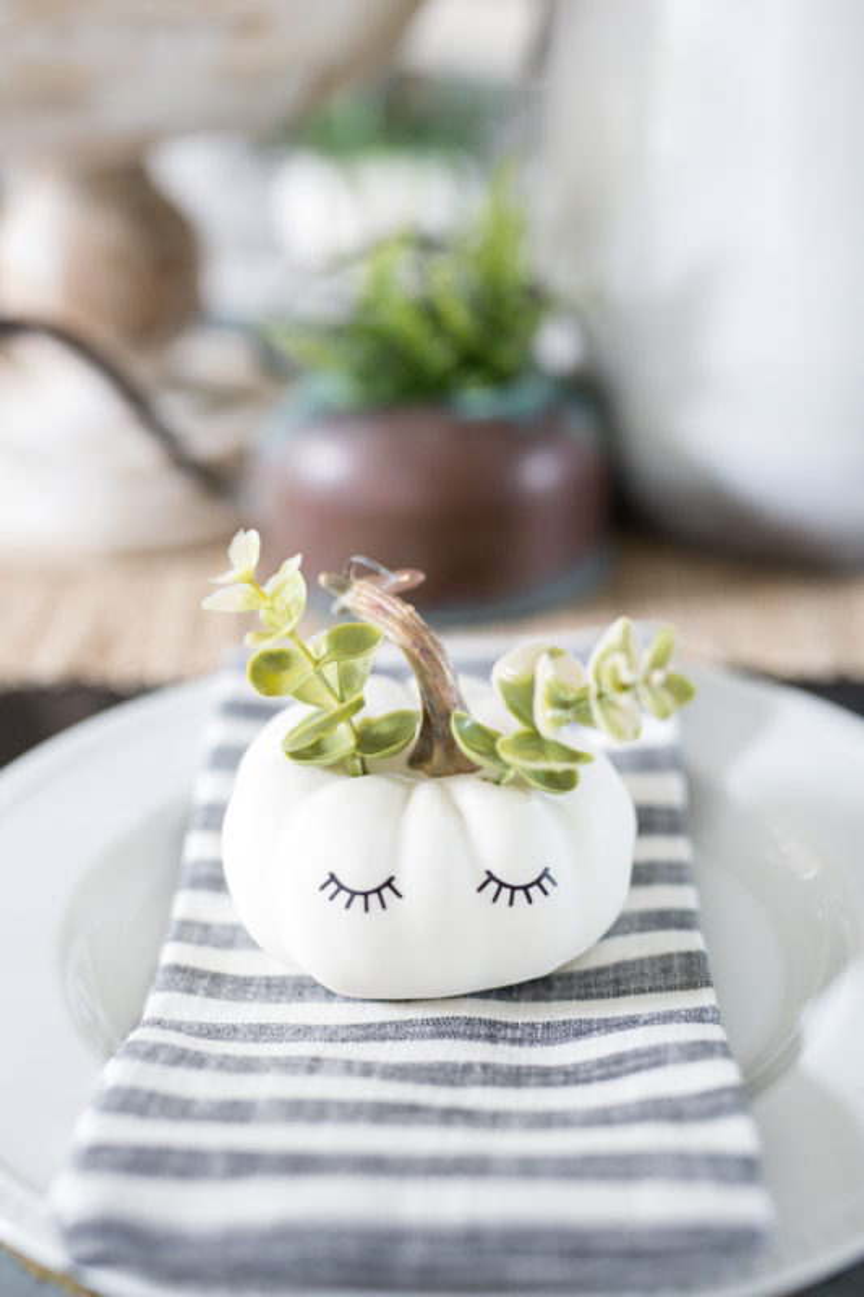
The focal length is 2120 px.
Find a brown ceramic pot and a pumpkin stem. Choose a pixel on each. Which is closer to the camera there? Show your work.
Brown ceramic pot: pixel (443, 493), depth ≈ 66.5 cm
Pumpkin stem: pixel (419, 652), depth ≈ 44.7 cm
Comparison: 44.7 < 66.5
Closer to the camera: pumpkin stem
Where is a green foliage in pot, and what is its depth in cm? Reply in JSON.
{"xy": [433, 316], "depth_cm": 70.4}
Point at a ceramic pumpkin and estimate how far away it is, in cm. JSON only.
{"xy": [427, 800], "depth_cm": 44.5}
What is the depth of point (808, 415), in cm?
67.0
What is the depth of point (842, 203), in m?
0.64
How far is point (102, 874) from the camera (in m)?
0.51
